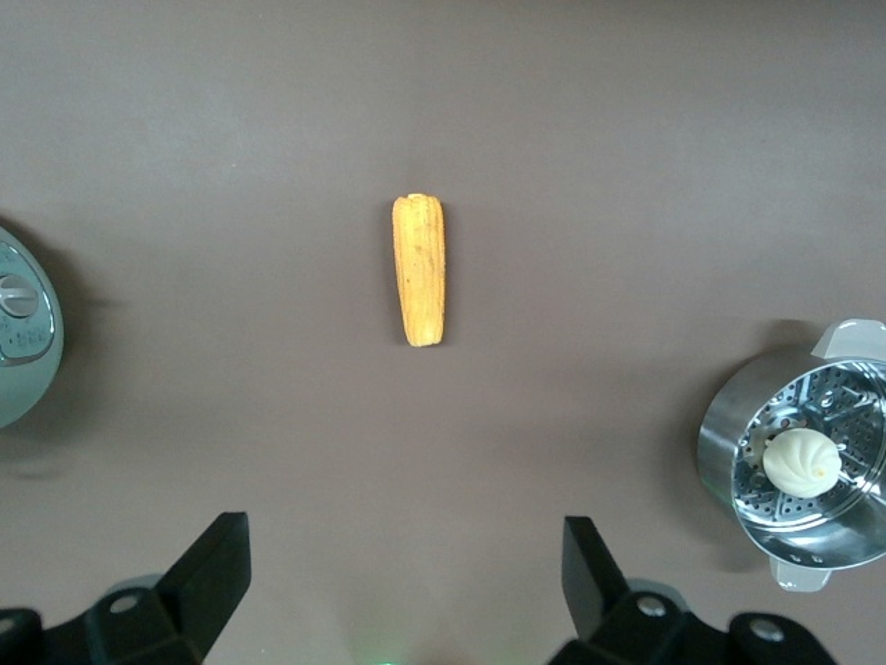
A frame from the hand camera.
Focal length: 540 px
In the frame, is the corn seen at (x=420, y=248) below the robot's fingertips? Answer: no
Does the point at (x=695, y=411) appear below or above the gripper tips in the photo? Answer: above
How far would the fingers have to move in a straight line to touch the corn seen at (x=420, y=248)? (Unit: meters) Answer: 0.393 m
